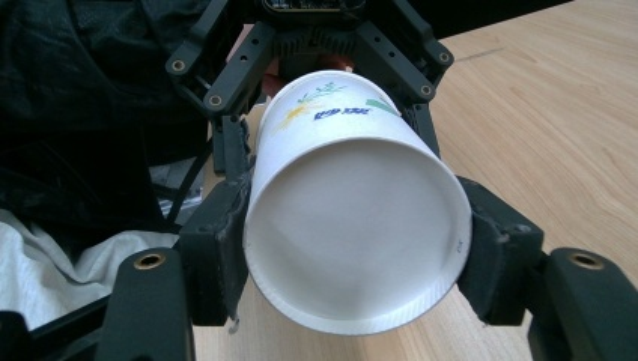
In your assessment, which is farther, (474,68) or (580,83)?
(474,68)

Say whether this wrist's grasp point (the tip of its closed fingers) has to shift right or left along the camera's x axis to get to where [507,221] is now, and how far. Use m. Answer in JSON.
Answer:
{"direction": "right", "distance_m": 0.034}

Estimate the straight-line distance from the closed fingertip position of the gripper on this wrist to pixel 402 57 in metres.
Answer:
0.085

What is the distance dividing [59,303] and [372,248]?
0.234 metres

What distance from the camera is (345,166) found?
2.83 inches

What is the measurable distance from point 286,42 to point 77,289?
25.9 cm

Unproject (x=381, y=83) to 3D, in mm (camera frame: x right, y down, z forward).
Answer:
(31, -48, 162)

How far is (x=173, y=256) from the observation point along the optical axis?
0.068m

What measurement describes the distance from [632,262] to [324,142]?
0.785 feet

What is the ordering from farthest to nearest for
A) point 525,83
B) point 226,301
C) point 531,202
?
point 525,83
point 531,202
point 226,301

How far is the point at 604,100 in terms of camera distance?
0.309m

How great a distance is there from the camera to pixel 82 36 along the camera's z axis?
9.82 inches

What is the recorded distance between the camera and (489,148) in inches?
11.59

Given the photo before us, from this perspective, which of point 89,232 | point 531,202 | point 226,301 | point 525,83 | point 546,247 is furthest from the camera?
point 525,83

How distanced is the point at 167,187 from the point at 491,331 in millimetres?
1268

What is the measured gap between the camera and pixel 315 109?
86 millimetres

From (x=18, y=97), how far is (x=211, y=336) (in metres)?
0.245

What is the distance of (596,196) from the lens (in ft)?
0.777

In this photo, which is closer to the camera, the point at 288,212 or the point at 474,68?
the point at 288,212

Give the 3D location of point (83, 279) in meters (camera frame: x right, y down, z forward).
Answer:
(-0.201, 0.084, 0.277)

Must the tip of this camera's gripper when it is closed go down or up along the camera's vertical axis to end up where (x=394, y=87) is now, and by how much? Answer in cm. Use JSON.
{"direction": "up", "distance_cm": 5.2}

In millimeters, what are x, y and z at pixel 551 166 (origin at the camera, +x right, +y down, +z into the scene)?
(190, -11, 265)

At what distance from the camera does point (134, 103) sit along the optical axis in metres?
0.280

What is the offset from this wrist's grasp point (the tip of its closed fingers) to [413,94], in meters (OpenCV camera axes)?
(0.036, -0.048, 0.043)

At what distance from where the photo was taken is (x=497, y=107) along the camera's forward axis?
13.08 inches

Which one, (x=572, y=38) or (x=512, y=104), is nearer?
(x=512, y=104)

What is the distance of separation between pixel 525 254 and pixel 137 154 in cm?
42.4
